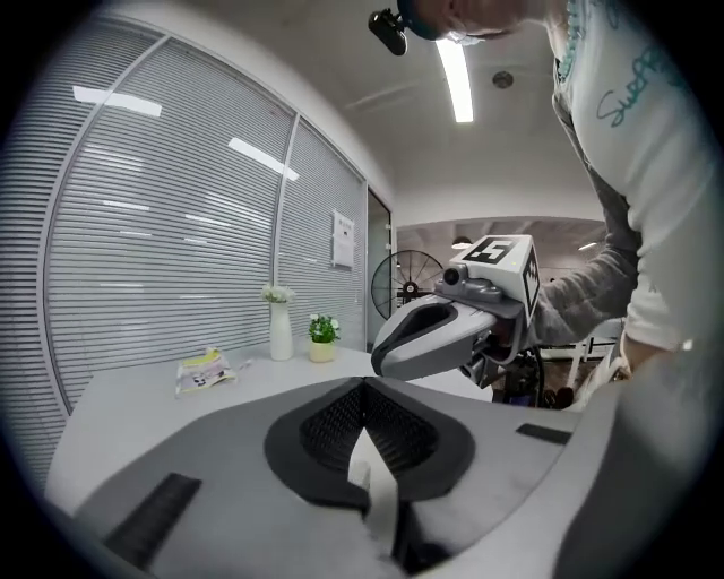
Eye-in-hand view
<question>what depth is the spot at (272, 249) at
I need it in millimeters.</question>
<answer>About 942 millimeters.</answer>
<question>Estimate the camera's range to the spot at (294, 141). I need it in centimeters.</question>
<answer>The depth is 99.4 centimeters.</answer>
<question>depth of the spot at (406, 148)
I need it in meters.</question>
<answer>2.658 meters or so.</answer>
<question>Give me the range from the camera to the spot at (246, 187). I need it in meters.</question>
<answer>0.755 meters or so.</answer>
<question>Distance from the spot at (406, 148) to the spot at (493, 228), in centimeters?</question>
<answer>Straight line: 224.2 centimeters.</answer>
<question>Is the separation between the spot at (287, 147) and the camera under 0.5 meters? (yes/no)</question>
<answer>no</answer>
